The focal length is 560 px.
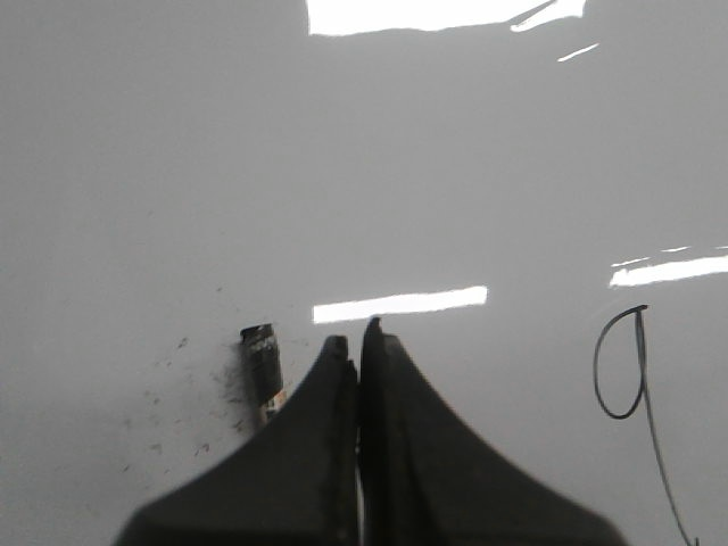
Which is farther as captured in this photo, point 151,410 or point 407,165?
point 407,165

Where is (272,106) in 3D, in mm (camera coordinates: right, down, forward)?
(-66, -101, 397)

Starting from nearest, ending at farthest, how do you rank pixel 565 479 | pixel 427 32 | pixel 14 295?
1. pixel 14 295
2. pixel 565 479
3. pixel 427 32

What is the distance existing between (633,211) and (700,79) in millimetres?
127

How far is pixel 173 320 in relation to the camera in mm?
366

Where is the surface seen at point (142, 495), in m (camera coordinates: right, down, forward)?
(-0.136, 0.152, 0.345)

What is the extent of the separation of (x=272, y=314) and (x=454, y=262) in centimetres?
13.4

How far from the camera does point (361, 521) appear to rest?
80 millimetres

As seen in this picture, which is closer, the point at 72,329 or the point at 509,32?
the point at 72,329

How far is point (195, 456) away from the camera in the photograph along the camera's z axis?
353mm

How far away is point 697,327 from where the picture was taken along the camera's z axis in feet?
1.361

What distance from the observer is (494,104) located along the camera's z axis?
0.423m

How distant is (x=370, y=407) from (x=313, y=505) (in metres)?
0.047

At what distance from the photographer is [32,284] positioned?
13.98 inches

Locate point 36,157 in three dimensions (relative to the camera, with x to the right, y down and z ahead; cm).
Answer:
(-21.4, -5.9, 36.7)

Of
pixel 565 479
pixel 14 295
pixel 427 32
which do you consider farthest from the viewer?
pixel 427 32

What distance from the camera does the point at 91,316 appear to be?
358mm

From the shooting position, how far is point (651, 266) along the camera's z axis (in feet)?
1.373

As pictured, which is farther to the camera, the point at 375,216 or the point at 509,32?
the point at 509,32

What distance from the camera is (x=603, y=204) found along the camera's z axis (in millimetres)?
422

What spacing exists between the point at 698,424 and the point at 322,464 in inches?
16.51

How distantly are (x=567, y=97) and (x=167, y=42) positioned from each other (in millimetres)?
296
